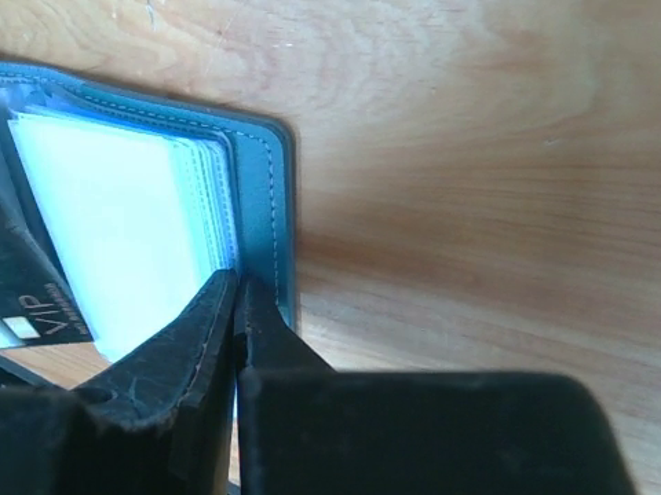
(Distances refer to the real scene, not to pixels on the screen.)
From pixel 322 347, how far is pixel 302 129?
0.199ft

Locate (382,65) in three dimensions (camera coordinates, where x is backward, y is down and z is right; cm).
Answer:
(-10.3, -3.2, 0.9)

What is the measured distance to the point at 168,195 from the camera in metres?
0.138

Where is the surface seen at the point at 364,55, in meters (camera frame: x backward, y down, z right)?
(-0.104, -0.034, 0.006)

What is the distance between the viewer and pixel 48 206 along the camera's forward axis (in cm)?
16.2

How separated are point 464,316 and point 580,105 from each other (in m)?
0.050

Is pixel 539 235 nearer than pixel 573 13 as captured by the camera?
No

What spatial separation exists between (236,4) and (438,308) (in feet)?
0.243

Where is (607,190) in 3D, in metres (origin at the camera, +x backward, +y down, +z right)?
(-0.097, -0.009, 0.043)

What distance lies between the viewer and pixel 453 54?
97 millimetres

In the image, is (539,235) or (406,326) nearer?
(539,235)

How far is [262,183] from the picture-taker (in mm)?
128

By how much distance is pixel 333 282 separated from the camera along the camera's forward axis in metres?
0.139

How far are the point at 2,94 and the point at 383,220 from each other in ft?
0.357

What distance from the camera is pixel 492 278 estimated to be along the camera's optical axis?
11.7 centimetres

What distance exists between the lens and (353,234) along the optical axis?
0.420ft

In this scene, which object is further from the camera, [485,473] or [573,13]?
[573,13]

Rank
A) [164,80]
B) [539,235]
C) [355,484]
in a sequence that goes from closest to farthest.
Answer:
[355,484], [539,235], [164,80]

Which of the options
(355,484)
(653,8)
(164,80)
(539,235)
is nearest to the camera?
(355,484)

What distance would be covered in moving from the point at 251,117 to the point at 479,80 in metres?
0.048

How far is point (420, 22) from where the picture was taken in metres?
0.096

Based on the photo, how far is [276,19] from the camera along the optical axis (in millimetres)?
108

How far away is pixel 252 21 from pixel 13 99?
0.078m
